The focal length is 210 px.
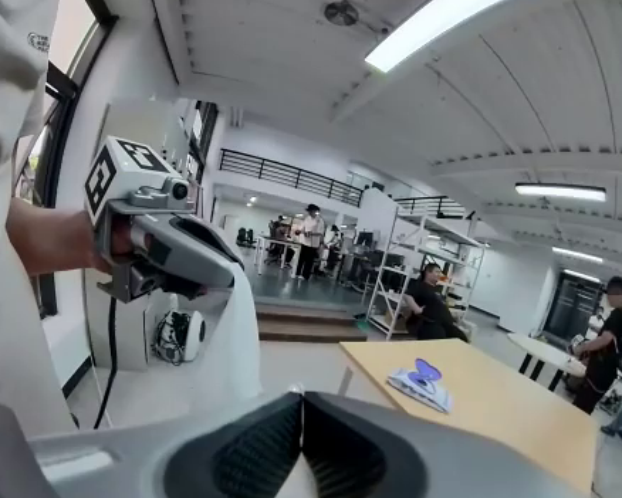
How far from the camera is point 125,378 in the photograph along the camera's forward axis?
42.66 inches

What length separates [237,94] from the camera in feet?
8.009

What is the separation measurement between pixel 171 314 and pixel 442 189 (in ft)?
15.340

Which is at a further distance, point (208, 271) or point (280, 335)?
point (280, 335)

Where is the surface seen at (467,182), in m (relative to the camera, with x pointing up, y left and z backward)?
(1.392, -3.020, -3.684)

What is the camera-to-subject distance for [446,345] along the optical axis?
3.640 feet

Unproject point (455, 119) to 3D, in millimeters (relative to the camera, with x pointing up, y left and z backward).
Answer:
(1643, -1743, -2245)

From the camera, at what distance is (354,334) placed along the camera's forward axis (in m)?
2.845

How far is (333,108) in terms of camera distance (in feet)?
8.996

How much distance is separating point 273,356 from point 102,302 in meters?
1.608

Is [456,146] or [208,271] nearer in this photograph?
[208,271]

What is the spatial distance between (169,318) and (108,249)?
177.9 cm

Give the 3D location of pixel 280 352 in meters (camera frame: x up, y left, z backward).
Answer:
(-1.113, 0.330, -2.114)

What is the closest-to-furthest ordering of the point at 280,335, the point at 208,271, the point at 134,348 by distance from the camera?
the point at 208,271, the point at 134,348, the point at 280,335

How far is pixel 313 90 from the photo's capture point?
8.059ft

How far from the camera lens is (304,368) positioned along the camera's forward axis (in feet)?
6.319

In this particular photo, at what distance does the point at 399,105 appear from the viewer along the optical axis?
237.9 cm

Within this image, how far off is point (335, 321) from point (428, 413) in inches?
104.78

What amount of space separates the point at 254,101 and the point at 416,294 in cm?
322.3

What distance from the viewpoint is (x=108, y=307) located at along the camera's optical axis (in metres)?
1.114

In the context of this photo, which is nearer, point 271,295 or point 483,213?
point 271,295

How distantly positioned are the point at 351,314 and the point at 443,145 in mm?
3044

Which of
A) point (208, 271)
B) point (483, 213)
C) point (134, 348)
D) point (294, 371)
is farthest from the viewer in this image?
point (483, 213)
